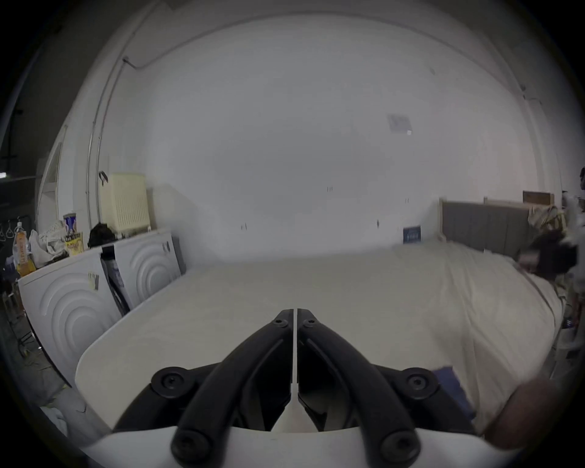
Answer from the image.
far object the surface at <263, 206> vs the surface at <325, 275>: surface at <263, 206>
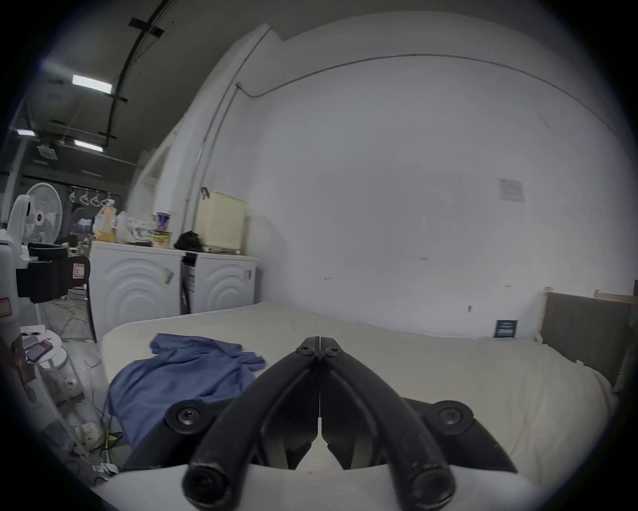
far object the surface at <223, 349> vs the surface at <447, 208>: surface at <447, 208>
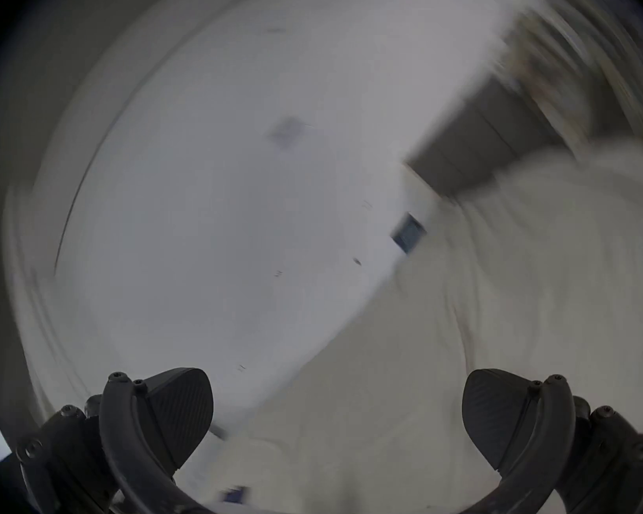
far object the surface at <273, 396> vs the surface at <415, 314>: surface at <273, 396>
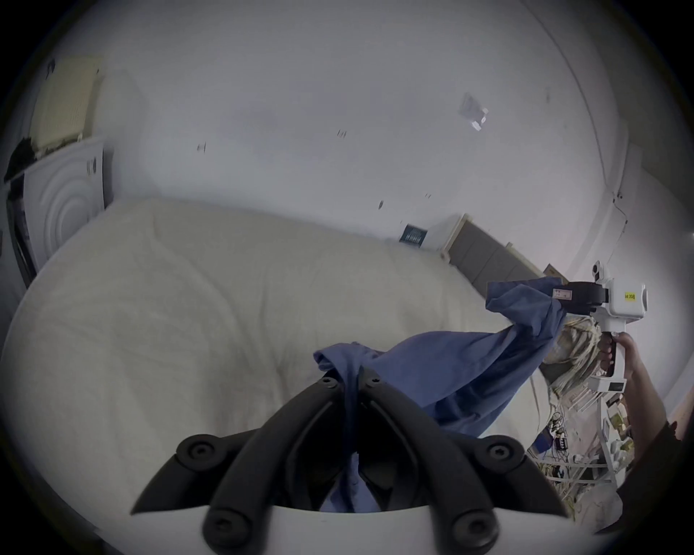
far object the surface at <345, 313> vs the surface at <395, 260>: surface at <395, 260>
